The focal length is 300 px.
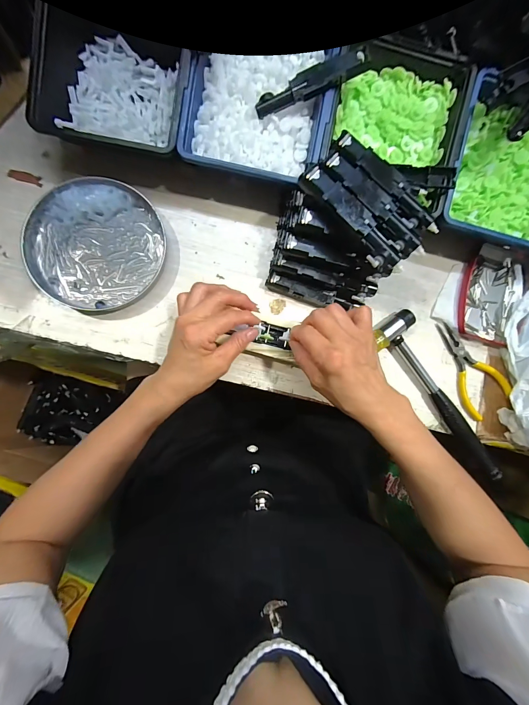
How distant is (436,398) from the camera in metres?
0.362

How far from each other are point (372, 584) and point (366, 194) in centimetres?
31.6

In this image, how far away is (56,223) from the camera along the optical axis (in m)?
0.336

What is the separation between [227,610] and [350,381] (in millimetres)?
183

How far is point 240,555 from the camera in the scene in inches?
8.47

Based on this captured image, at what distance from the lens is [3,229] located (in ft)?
1.098

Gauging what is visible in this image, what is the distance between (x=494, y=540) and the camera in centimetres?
26.7

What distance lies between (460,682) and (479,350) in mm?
334

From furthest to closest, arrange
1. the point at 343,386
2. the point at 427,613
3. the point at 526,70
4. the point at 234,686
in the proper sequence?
1. the point at 526,70
2. the point at 343,386
3. the point at 427,613
4. the point at 234,686

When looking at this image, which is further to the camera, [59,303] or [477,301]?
[477,301]

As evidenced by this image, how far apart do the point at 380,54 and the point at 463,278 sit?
267 mm

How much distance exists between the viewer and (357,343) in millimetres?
268

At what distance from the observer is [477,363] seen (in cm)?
37.5

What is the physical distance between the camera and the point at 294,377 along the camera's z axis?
0.356 metres

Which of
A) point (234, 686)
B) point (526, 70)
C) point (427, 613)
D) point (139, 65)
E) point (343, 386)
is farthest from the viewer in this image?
point (139, 65)

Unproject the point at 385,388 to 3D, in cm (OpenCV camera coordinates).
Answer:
(11.2, 3.3, 27.8)

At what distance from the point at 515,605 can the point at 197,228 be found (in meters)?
0.446

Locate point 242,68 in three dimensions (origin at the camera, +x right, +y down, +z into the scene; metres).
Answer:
(-0.023, -0.305, 0.320)

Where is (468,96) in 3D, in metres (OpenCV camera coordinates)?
(0.220, -0.275, 0.322)

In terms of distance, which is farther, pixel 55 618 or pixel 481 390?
pixel 481 390

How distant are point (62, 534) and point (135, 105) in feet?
1.469

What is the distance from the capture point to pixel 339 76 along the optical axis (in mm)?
300

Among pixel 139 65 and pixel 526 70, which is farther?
pixel 139 65
